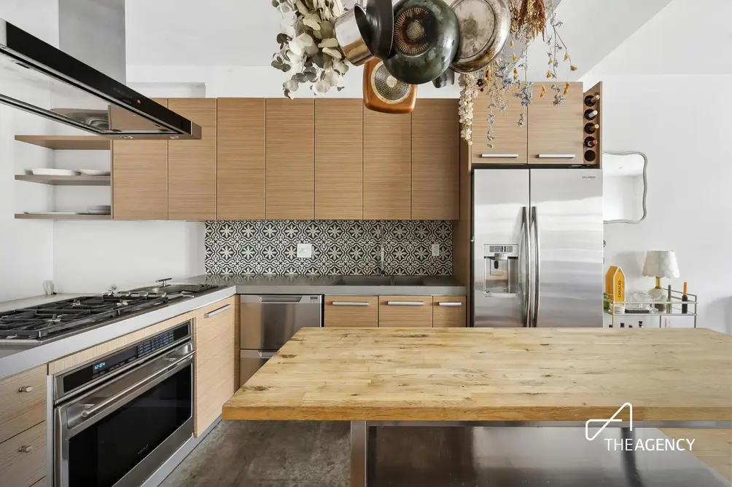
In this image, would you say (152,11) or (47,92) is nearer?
(47,92)

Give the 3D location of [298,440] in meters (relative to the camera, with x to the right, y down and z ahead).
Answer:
(-0.45, 1.32, 2.53)

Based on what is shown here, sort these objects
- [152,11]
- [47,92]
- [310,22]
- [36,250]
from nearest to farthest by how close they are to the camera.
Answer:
[310,22], [47,92], [152,11], [36,250]

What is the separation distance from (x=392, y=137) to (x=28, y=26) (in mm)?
2528

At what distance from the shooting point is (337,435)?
2.60 m

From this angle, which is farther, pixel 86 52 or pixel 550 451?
pixel 86 52

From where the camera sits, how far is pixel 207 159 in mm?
3111

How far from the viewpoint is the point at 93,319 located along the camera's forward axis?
1638mm

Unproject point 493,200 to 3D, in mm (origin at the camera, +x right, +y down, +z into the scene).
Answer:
(922, -310, 2727)

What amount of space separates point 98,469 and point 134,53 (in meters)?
3.02

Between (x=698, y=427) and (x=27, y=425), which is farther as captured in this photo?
(x=27, y=425)

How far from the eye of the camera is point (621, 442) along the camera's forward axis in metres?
1.37

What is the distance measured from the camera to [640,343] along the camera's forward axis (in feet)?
4.71

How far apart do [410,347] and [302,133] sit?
2.27m

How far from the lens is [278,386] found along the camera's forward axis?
1007mm

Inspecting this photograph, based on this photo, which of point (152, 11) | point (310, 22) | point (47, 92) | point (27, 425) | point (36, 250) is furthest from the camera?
point (36, 250)

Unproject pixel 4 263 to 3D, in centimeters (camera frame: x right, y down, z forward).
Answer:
(-265, 15, 277)

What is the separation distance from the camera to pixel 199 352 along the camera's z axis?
7.73 ft

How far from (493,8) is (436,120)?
7.16 ft

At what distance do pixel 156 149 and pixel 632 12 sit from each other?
3479 millimetres

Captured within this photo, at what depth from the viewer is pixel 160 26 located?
2.70 m

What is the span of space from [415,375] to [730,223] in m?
3.92

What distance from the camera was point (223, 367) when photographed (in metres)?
2.68
